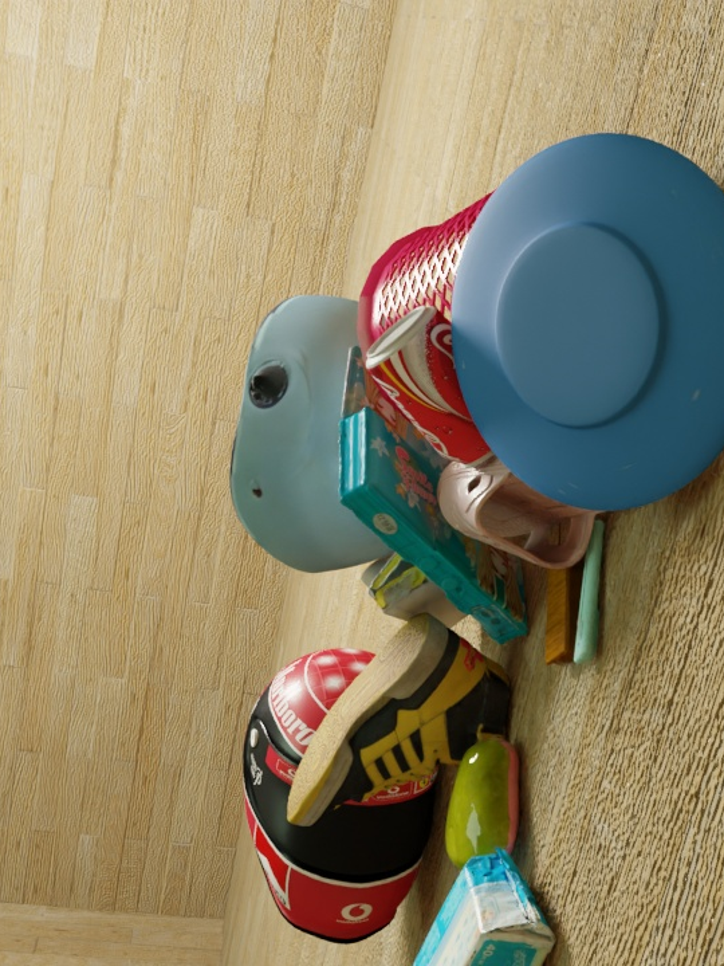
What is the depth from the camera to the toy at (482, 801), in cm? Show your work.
Edge pixels: (486, 735), (485, 854)
Actual size across the view: about 9.5 cm
Size in pixels = sqrt((486 - 485)^2 + (854 - 735)^2) = 119 px
Focal length: about 1230 px
Distance from the camera = focal length * actual size / size in pixels = 1230 * 9.5 / 119 = 98.2 cm
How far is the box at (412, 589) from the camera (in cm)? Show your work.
Edge pixels: (380, 558), (449, 627)
Actual size across the view: about 8.7 cm
Size in pixels = sqrt((449 - 380)^2 + (627 - 558)^2) = 98 px
Distance from the camera = focal length * actual size / size in pixels = 1230 * 8.7 / 98 = 109.2 cm
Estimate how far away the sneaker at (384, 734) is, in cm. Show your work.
Edge pixels: (286, 807), (510, 687)
Actual size across the view: about 22.4 cm
Size in pixels = sqrt((510 - 286)^2 + (807 - 687)^2) = 254 px
Distance from the camera = focal length * actual size / size in pixels = 1230 * 22.4 / 254 = 108.5 cm
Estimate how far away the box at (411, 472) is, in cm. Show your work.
Edge pixels: (343, 404), (523, 635)
Actual size across the view: about 24.4 cm
Size in pixels = sqrt((523 - 343)^2 + (635 - 404)^2) = 293 px
Distance from the camera = focal length * actual size / size in pixels = 1230 * 24.4 / 293 = 102.4 cm
